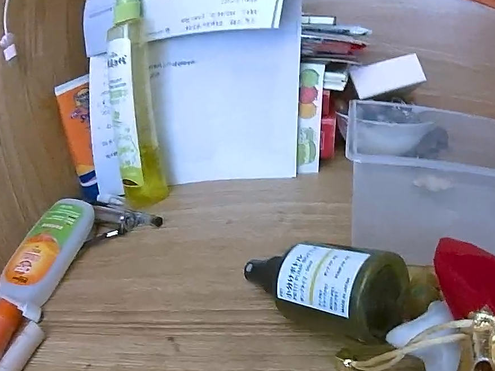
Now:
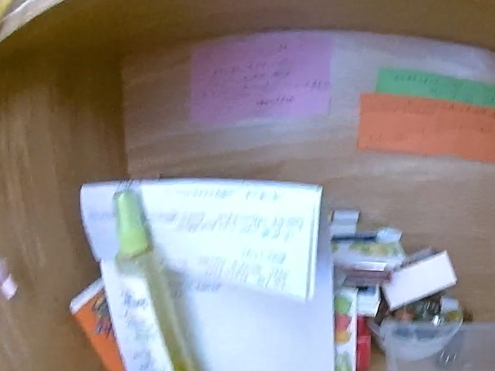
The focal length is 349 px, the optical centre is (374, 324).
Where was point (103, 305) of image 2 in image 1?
[84, 95]
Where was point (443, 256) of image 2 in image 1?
[413, 56]
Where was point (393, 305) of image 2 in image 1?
[362, 96]
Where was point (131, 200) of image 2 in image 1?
out of view
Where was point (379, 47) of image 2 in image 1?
out of view
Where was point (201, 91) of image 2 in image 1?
out of view
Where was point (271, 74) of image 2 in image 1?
out of view
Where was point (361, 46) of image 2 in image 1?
out of view
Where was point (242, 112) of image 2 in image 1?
out of view
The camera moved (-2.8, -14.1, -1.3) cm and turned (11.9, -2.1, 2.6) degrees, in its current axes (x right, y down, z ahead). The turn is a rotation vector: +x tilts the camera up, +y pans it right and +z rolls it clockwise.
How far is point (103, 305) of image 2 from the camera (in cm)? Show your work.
Match in image 1: (84, 95)
Lens distortion: too large to triangulate
Depth by eye ≈ 24.1 cm
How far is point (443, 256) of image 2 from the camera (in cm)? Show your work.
Match in image 1: (413, 56)
Lens distortion: too large to triangulate
Depth by eye ≈ 32.9 cm
